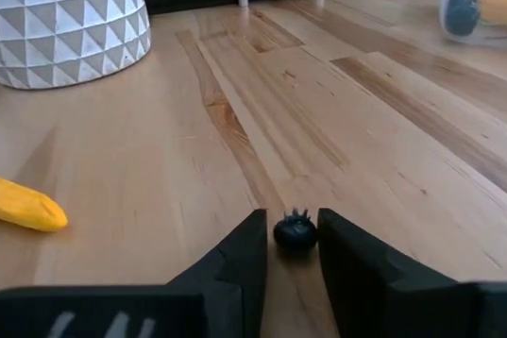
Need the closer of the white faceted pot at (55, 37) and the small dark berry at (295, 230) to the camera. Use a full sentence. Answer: Of the white faceted pot at (55, 37) and the small dark berry at (295, 230), nearest the camera position is the small dark berry.
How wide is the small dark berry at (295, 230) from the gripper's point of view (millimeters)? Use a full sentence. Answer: For the small dark berry at (295, 230), the width is 14 mm.
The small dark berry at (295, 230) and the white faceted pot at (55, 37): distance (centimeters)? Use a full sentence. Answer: The small dark berry at (295, 230) and the white faceted pot at (55, 37) are 20.7 cm apart.
